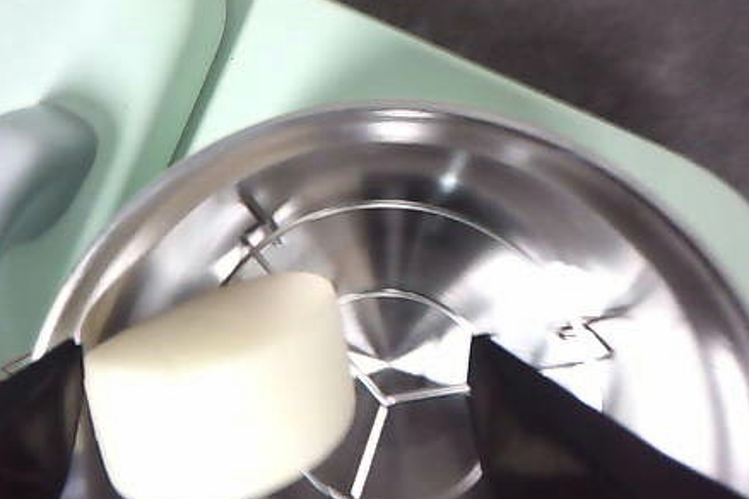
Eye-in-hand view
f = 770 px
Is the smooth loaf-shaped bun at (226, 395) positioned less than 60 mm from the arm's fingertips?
Yes.
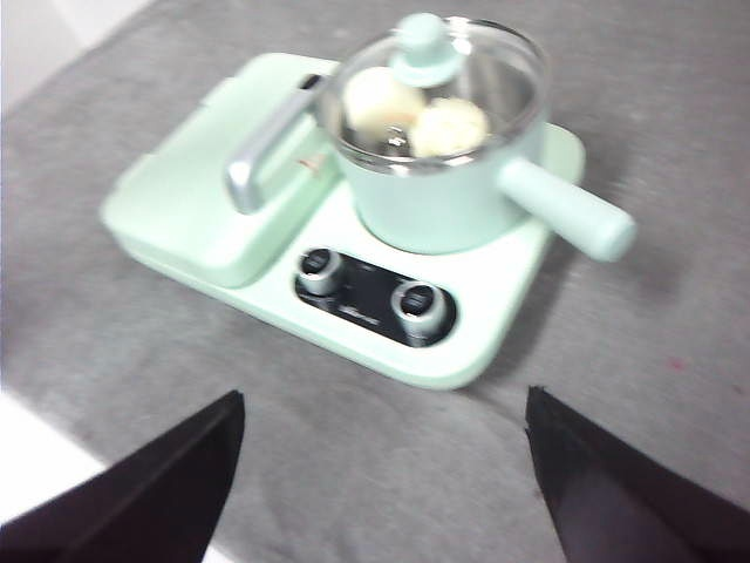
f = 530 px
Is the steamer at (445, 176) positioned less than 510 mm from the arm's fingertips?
Yes.
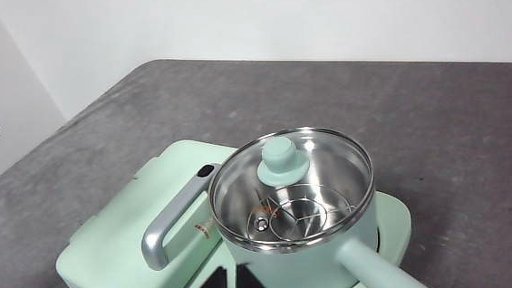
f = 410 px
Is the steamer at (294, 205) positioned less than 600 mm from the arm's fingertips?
Yes.
